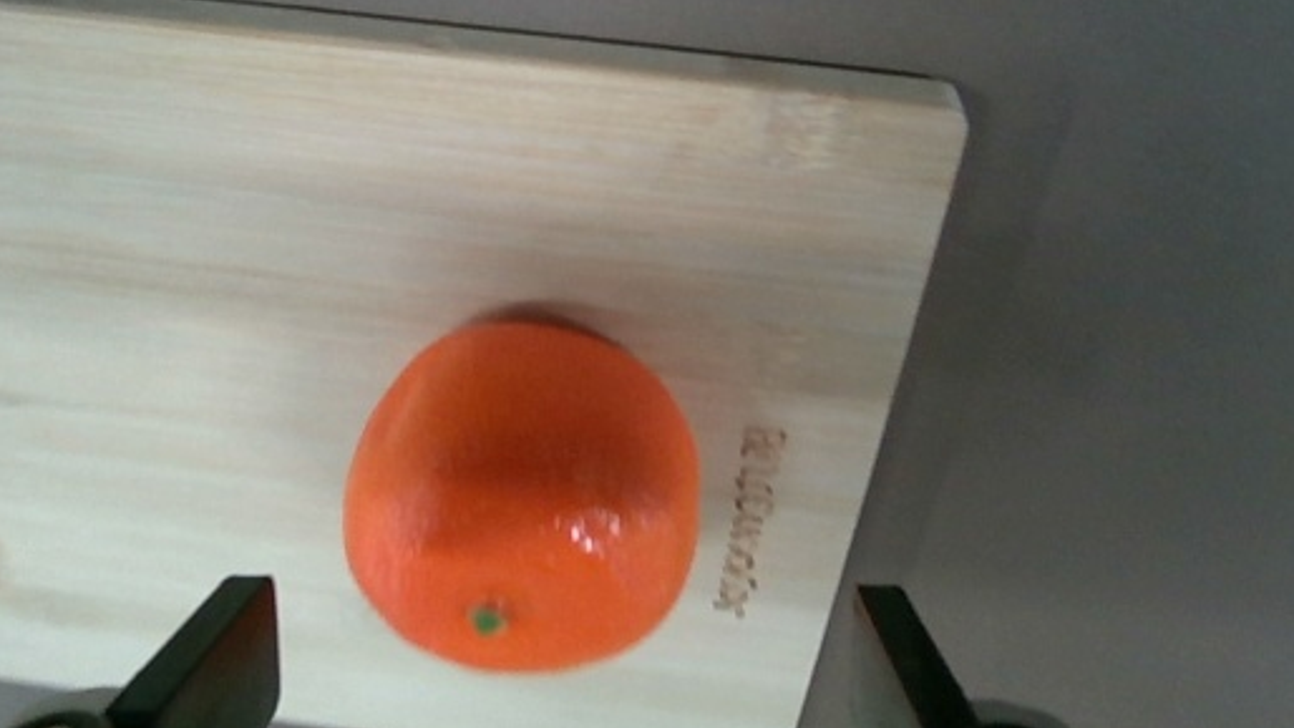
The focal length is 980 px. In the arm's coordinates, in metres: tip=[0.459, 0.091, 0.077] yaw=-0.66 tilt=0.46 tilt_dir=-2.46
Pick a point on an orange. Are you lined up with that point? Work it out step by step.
Orange: at (522, 489)
Spot straight below the gripper: (583, 545)
Error right in the picture: about -0.012 m
Error up in the picture: about 0.010 m
Picture right, in the arm's axes = (cos(yaw), sin(yaw)) = (cos(-0.66), sin(-0.66)) = (0.790, -0.613)
Picture up, in the arm's axes = (-sin(yaw), cos(yaw)) = (0.613, 0.790)
Move = error right * picture right + error up * picture up = -0.012 * (0.790, -0.613) + 0.010 * (0.613, 0.790) = (-0.003, 0.015) m
New position = tip + move = (0.459, 0.091) + (-0.003, 0.015) = (0.456, 0.106) m
Length of the move = sqrt((-0.003)^2 + 0.015^2) = 0.015 m
Lined up (within 0.02 m)? 0.015 < 0.02, so yes
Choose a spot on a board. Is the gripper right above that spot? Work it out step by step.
Board: at (142, 243)
Spot straight below the gripper: (583, 545)
Error right in the picture: about -0.107 m
Error up in the picture: about 0.032 m
Picture right, in the arm's axes = (cos(yaw), sin(yaw)) = (cos(-0.66), sin(-0.66)) = (0.790, -0.613)
Picture up, in the arm's axes = (-sin(yaw), cos(yaw)) = (0.613, 0.790)
Move = error right * picture right + error up * picture up = -0.107 * (0.790, -0.613) + 0.032 * (0.613, 0.790) = (-0.065, 0.091) m
New position = tip + move = (0.459, 0.091) + (-0.065, 0.091) = (0.394, 0.182) m
Length of the move = sqrt((-0.065)^2 + 0.091^2) = 0.112 m
Lined up (within 0.02 m)? 0.112 >= 0.02, so no
